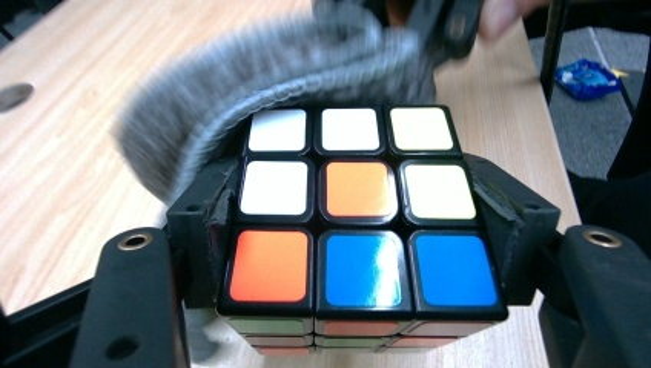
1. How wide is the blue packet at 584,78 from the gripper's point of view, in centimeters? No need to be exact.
17 centimeters
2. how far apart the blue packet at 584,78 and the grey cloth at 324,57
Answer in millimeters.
1466 millimeters
